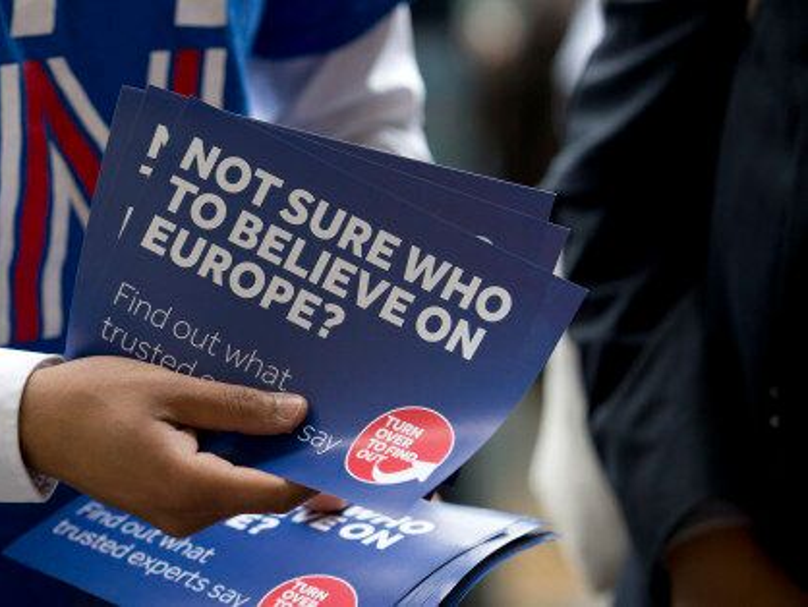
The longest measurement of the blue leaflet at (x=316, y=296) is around 20.7 centimeters.
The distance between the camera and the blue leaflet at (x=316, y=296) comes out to 116.9 centimeters.
